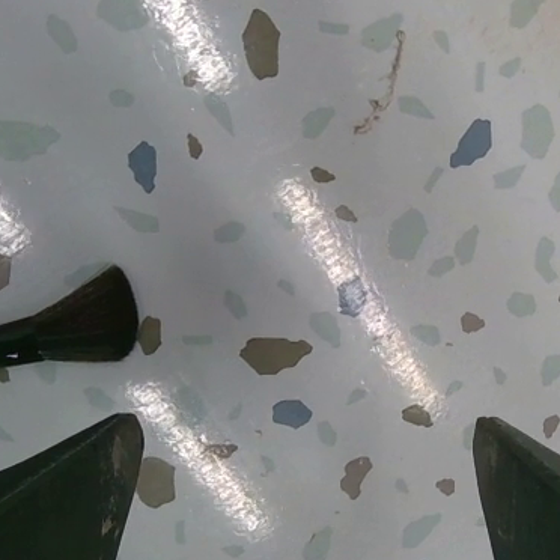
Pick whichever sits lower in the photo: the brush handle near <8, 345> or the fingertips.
The fingertips.
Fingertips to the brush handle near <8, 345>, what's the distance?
110 mm.
